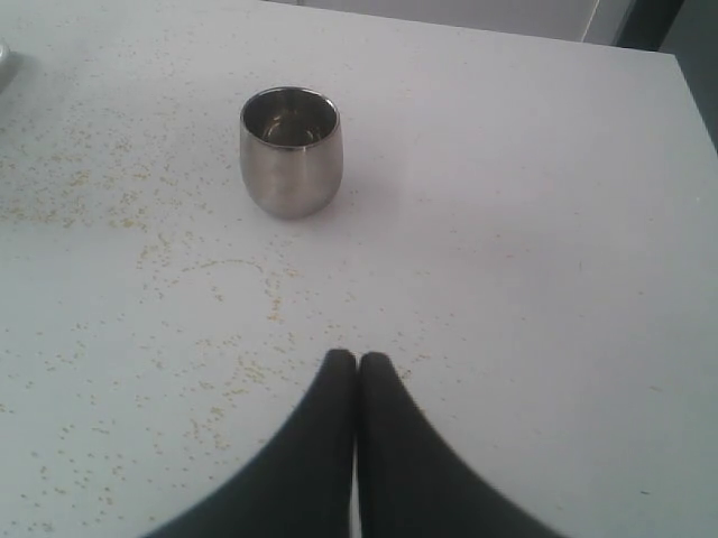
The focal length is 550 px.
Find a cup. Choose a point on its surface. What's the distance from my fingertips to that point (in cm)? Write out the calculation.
Where the fingertips would meet: pixel (355, 391), depth ≈ 12.0 cm
Cup: pixel (290, 151), depth ≈ 35.6 cm
Ahead = object depth - fingertip depth = 35.6 - 12.0 = 23.6 cm
Right of the fingertips ≈ -4.3 cm
Down from the fingertips ≈ -9.2 cm
Total distance = √(ahead² + right² + down²) = √(23.6² + (-4.3)² + (-9.2)²) = 25.7 cm
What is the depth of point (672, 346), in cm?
36.1
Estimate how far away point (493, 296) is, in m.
0.379
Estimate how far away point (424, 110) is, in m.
0.508
